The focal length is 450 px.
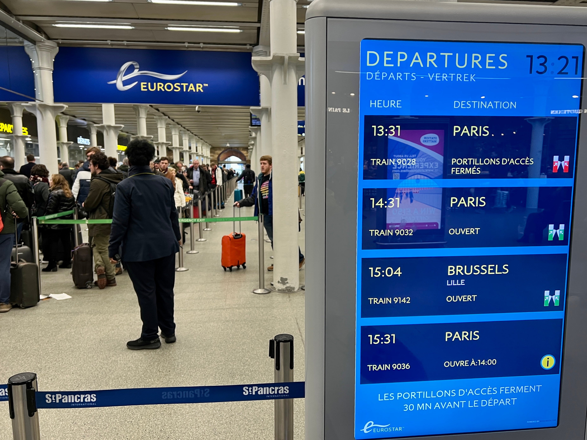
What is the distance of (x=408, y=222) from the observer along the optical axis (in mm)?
1583

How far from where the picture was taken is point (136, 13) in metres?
9.01

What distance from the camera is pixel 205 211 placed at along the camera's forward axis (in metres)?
13.6

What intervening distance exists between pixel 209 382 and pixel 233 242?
13.3 ft

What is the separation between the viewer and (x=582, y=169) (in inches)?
63.5

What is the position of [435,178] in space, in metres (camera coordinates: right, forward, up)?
(0.50, 1.58, 0.15)

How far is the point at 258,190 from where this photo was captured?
23.1 feet

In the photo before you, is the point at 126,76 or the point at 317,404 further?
the point at 126,76

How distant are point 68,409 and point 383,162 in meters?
3.01

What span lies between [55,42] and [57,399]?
9379 millimetres

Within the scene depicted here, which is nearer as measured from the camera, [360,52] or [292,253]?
[360,52]

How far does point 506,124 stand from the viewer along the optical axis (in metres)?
1.58

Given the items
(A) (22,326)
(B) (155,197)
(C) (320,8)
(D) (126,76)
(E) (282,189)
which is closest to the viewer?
(C) (320,8)

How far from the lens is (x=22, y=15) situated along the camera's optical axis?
894 cm

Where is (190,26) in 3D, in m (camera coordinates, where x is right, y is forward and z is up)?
(-2.23, 9.71, 4.18)

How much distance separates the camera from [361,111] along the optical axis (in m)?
1.50

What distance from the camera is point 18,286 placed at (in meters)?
5.57

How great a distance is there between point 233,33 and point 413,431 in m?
10.3

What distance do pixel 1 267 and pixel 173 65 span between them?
504 centimetres

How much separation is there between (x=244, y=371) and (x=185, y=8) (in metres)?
7.49

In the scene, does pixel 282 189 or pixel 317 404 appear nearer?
pixel 317 404

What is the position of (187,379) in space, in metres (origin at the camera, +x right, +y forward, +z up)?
(-0.86, 3.65, -1.30)

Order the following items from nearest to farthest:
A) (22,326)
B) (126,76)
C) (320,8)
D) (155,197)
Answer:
(320,8), (155,197), (22,326), (126,76)
